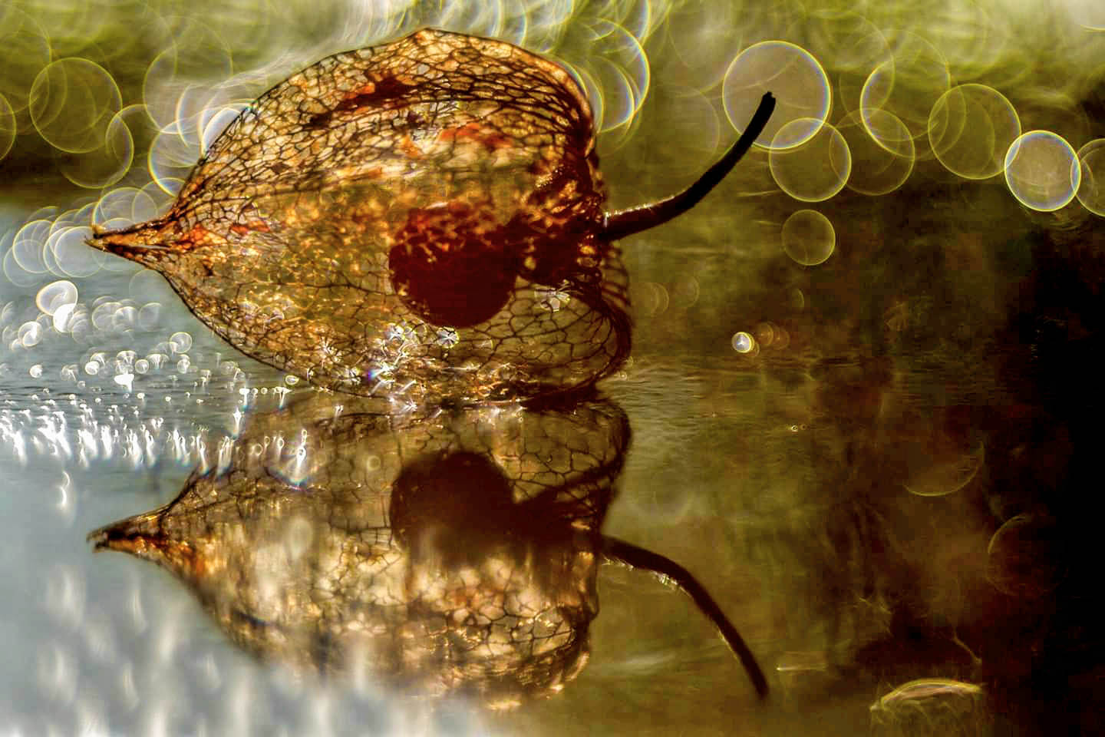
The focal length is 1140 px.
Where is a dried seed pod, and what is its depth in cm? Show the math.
Location: (411, 223)
Endpoints: (97, 234), (748, 146)
Apparent size = √((748 - 97)² + (234 - 146)²) = 657 px
Physical size ≈ 6.0 cm
Depth = focal length · physical size / apparent size = 1140 · 6.0 / 657 = 10.4 cm
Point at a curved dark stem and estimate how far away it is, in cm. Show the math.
Location: (693, 191)
Endpoints: (611, 240), (773, 110)
Apparent size = √((773 - 611)² + (240 - 110)²) = 208 px
Physical size ≈ 1.9 cm
Depth = focal length · physical size / apparent size = 1140 · 1.9 / 208 = 10.4 cm
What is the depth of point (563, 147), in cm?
10.5
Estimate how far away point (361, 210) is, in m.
0.103
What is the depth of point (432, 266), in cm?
10.4
